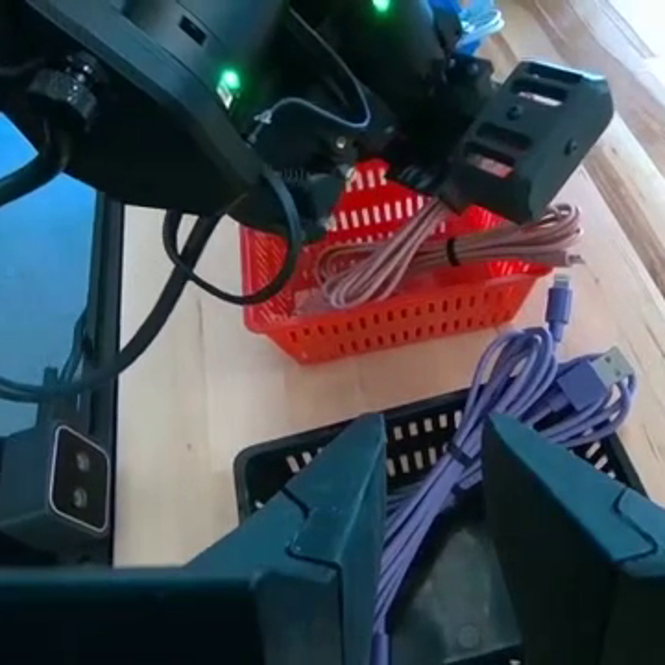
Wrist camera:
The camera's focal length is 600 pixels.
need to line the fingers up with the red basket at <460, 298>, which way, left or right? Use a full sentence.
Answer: With the gripper as reference, the red basket at <460, 298> sits to the right.
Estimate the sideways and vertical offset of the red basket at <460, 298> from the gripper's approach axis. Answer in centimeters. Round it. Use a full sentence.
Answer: To center the red basket at <460, 298> on the tool axis, the gripper moves 3 centimeters right and 3 centimeters down.
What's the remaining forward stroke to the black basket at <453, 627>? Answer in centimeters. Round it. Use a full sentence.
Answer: The axial distance from the jaws to the black basket at <453, 627> is 10 centimeters.
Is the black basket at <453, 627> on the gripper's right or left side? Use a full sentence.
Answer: Aligning the TCP with the black basket at <453, 627> requires a shift to the right.
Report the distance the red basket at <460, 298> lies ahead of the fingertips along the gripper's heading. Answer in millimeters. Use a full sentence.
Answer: In the pointing direction, the distance still to close between the jaws and the red basket at <460, 298> is 192 millimeters.
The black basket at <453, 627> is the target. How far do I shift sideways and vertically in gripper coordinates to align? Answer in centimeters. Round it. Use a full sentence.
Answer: In the gripper frame, pointing the fingers straight at the black basket at <453, 627> calls for a shift of 2 centimeters right and 16 centimeters down.
